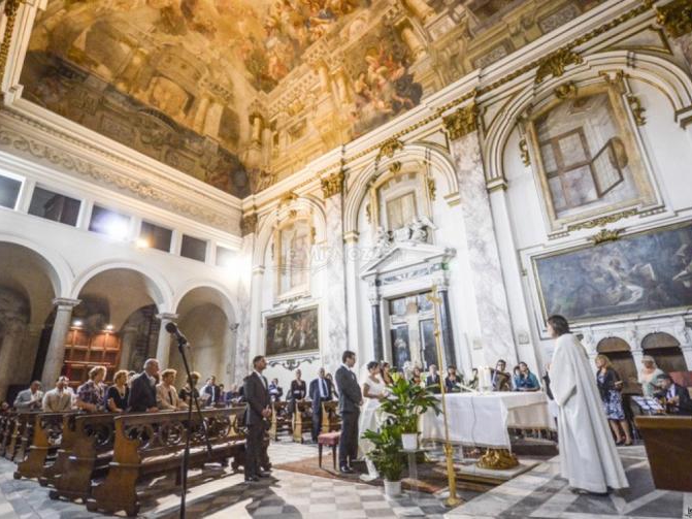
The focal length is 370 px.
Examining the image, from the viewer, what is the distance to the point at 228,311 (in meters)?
14.1

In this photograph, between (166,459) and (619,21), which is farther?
(619,21)

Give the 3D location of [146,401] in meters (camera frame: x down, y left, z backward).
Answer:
(1.90, 2.66, -4.90)

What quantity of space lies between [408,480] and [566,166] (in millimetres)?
7457

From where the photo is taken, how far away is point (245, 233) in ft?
49.5

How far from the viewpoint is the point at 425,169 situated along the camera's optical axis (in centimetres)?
1070

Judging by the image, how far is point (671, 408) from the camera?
16.7ft

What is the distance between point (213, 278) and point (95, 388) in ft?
23.3

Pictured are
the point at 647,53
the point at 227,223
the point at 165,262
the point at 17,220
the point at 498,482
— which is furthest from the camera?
the point at 227,223

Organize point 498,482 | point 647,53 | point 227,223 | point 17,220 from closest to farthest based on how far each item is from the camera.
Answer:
point 498,482, point 647,53, point 17,220, point 227,223

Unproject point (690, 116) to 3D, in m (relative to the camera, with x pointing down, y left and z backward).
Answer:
(-2.61, -6.26, -6.88)

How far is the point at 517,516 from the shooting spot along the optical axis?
9.28 feet

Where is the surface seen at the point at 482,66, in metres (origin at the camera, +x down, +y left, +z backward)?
(-5.12, -3.60, -9.91)

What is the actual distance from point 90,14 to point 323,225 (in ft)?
30.2

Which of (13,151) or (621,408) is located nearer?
(621,408)

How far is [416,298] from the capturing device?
10260 millimetres

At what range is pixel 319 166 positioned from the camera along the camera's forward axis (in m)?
13.1

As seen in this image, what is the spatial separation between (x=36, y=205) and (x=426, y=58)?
11.6 m

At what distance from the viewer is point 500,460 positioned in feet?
15.1

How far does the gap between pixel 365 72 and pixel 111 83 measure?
8.19 metres

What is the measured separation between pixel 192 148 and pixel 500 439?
1395 centimetres

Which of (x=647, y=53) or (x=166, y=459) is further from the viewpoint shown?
(x=647, y=53)

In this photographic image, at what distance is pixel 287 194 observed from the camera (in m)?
13.9
